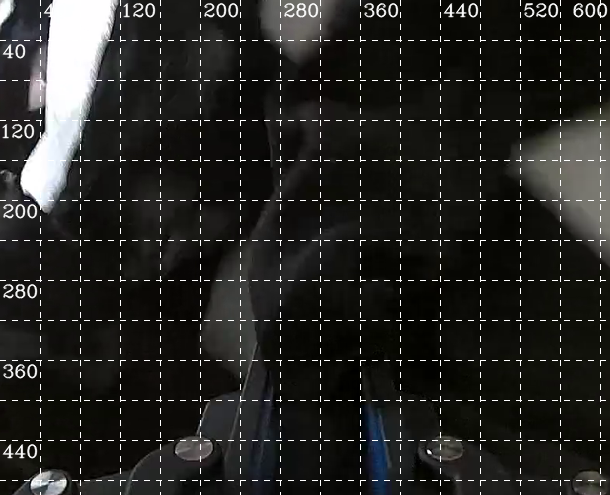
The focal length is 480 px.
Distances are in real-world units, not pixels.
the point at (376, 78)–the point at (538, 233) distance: 7 cm.
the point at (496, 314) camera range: 13 cm.
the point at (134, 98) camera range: 18 cm.
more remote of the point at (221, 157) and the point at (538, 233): The point at (221, 157).
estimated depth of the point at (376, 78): 14 cm.
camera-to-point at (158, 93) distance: 18 cm.
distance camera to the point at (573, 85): 14 cm.
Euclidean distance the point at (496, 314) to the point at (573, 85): 9 cm.
